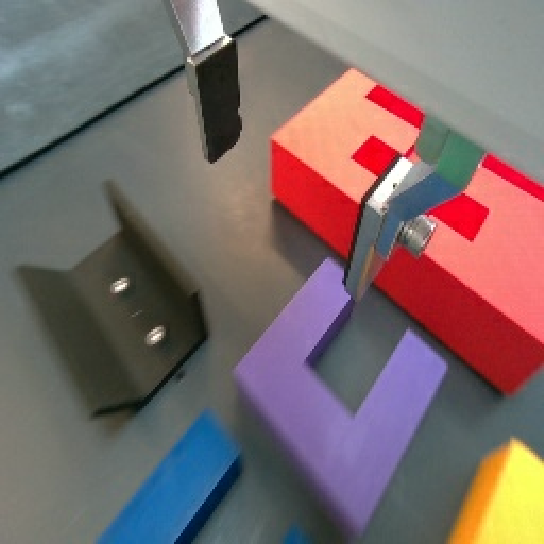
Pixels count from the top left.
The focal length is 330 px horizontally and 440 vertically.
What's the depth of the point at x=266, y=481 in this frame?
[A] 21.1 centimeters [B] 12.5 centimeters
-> [A]
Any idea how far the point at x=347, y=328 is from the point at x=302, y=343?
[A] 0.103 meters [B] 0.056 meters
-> [B]
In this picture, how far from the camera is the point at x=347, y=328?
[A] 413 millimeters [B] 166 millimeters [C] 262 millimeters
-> [C]
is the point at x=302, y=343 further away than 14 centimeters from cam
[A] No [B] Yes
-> [B]
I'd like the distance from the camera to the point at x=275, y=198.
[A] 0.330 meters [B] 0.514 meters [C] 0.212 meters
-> [A]
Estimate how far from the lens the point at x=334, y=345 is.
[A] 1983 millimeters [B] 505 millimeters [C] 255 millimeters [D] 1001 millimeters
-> [C]
